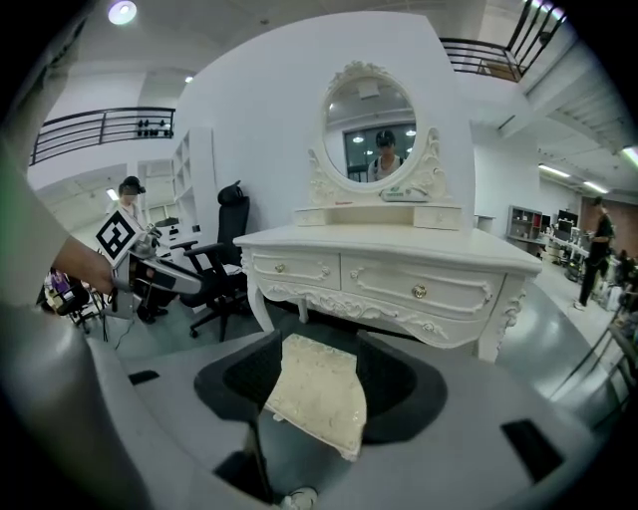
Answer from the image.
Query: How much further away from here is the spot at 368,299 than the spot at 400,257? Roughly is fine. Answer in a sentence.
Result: Seen from the camera, the spot at 368,299 lies further off than the spot at 400,257 by about 91 millimeters.
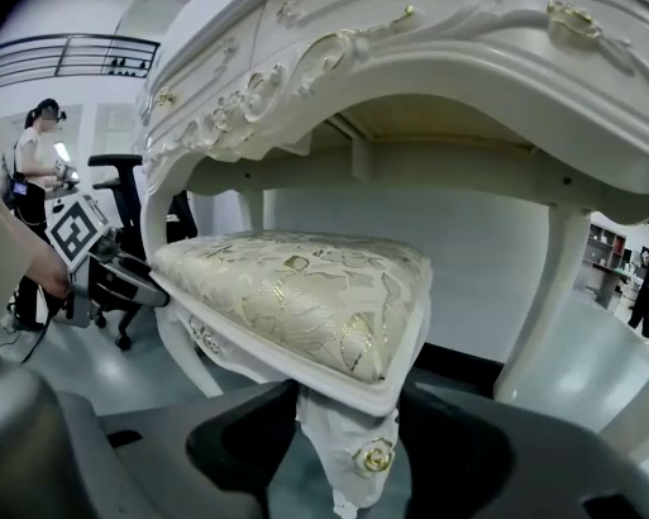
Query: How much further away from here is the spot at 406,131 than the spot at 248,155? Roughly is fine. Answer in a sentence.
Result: Seen from the camera, the spot at 406,131 lies further off than the spot at 248,155 by about 132 millimeters.
